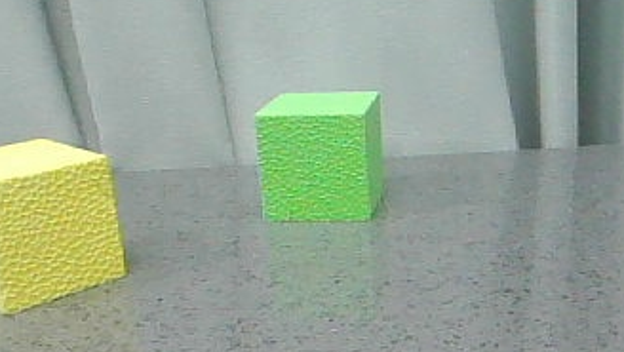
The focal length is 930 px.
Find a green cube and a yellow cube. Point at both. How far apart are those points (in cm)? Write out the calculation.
Green cube: pixel (320, 139), depth ≈ 49.9 cm
Yellow cube: pixel (27, 212), depth ≈ 40.9 cm
Gap in the image plane ≈ 13.0 cm
Depth gap = 49.9 − 40.9 = 9.0 cm
Straight-line distance = √(gap in the image plane² + depth gap²) = √(13.0² + 9.0²) = 15.8 cm
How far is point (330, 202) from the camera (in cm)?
51.2
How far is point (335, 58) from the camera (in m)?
0.628
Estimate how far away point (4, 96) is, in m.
0.618
